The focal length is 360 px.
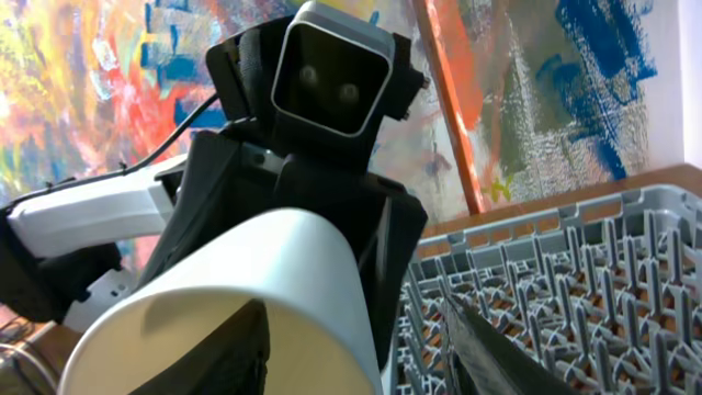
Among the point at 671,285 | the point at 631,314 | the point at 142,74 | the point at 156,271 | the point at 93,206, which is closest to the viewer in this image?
the point at 156,271

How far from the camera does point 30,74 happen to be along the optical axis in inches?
37.14

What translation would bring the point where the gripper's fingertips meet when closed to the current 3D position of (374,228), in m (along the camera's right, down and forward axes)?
(0.013, -0.019, 0.078)

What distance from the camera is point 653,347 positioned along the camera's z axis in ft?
1.25

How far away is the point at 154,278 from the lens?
4.39 inches

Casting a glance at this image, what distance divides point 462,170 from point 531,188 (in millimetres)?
166

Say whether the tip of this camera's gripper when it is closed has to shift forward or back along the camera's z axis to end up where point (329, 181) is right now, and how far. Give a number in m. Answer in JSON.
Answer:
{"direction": "forward", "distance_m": 0.070}

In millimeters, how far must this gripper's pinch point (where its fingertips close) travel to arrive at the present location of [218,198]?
70

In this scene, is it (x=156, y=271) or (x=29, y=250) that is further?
(x=29, y=250)

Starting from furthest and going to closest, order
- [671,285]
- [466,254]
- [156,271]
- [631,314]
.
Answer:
[466,254]
[671,285]
[631,314]
[156,271]

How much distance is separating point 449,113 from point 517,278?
0.39 m

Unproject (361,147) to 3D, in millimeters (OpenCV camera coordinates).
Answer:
(6, -22, 165)

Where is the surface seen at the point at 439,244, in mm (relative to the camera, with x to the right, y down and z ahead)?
(170, 91, 662)

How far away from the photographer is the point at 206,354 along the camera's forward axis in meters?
0.07

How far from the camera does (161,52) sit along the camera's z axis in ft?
2.79

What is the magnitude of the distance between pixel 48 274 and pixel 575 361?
1.934 ft

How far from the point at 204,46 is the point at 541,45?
2.428 ft

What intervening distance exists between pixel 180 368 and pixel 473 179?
2.835 ft

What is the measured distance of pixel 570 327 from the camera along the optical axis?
487mm

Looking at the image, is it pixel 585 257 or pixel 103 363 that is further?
pixel 585 257

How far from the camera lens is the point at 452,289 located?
2.096 ft

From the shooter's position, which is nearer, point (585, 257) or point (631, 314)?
point (631, 314)

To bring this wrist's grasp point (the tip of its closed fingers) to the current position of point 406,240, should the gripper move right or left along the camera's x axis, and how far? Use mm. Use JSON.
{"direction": "right", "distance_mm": 25}

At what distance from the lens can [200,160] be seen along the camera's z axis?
0.14m

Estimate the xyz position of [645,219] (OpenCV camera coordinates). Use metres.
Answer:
(0.456, 0.038, 0.538)

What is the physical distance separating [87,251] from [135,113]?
0.69 meters

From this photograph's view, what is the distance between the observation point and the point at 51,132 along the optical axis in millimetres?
1002
